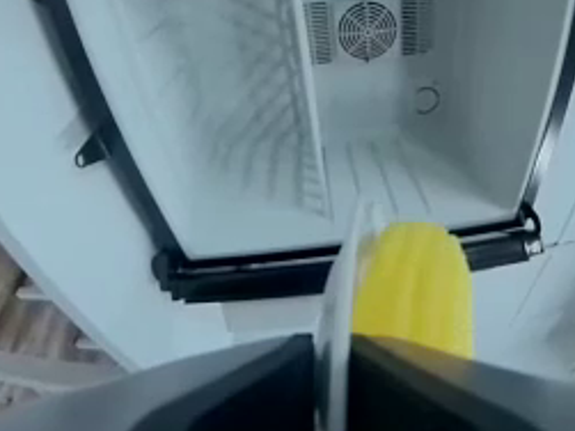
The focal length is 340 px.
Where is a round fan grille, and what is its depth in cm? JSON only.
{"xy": [367, 26], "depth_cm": 43.9}
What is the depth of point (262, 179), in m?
0.484
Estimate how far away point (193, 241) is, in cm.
39.4
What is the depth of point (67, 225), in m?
0.252
